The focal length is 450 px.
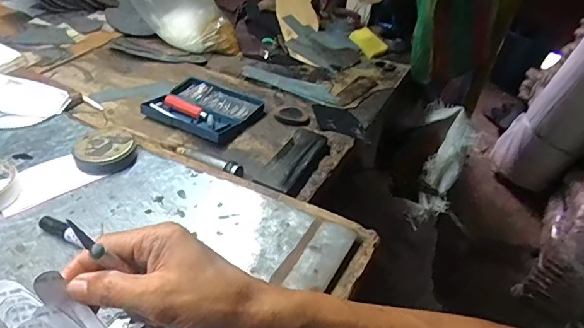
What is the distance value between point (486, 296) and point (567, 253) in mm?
358

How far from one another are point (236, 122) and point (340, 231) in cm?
29.3

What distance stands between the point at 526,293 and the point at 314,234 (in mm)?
1311

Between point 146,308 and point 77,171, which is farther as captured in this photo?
point 77,171

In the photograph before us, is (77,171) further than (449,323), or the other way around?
(77,171)

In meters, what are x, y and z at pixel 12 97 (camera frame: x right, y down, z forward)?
(-0.417, -0.100, 0.672)

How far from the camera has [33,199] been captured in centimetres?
53.2

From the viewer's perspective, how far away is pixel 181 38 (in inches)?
36.19

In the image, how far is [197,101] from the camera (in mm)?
771

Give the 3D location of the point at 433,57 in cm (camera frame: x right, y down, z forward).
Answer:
(32.2, -24.3, 101.3)

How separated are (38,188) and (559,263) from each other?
1488 mm

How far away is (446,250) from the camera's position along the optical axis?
5.431ft

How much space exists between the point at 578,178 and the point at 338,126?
5.271 ft

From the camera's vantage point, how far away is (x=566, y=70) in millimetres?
1839

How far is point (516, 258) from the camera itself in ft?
5.39

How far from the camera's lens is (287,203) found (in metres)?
0.53

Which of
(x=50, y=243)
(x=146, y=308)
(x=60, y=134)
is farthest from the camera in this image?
(x=60, y=134)

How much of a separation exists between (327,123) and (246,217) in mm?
281

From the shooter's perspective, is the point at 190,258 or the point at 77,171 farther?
the point at 77,171

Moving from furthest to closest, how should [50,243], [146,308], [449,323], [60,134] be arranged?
[60,134] > [50,243] > [449,323] > [146,308]

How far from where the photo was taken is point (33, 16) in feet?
3.22

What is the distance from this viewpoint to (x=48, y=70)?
0.83 m

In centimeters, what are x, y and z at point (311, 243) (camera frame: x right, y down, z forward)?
(2.1, 8.5, 48.1)
